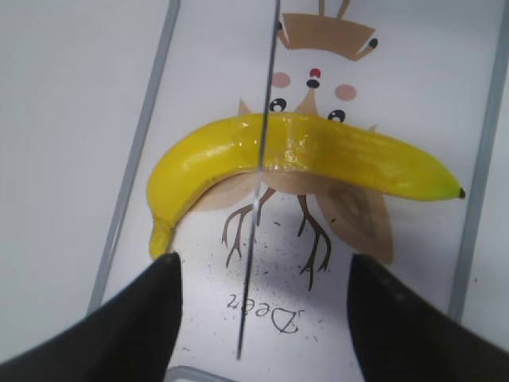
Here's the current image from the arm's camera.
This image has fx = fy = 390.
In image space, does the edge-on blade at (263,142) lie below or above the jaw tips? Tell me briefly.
In the image, the edge-on blade at (263,142) is above the jaw tips.
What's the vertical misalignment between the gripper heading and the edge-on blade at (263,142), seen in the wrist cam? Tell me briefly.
A correction of 16 millimeters up.
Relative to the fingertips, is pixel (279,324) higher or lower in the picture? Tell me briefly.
In the picture, pixel (279,324) appears lower than the fingertips.
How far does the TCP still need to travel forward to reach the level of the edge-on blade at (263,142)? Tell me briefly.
It's 112 millimeters.
